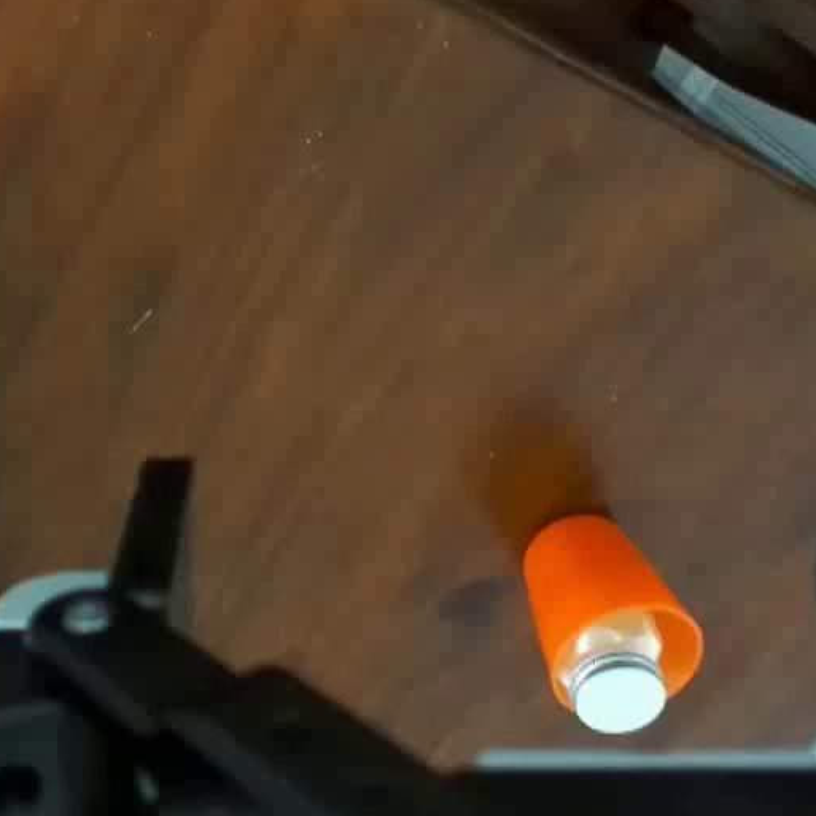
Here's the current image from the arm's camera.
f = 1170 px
Before I go further, how long is the orange cup? I need it in cm.
Best guess, 10.9 cm.
Width across the orange cup, please. I need it in cm.
Best guess: 7.4 cm.
What's the distance from my viewpoint to the orange cup? I need it in cm.
It's 57.8 cm away.
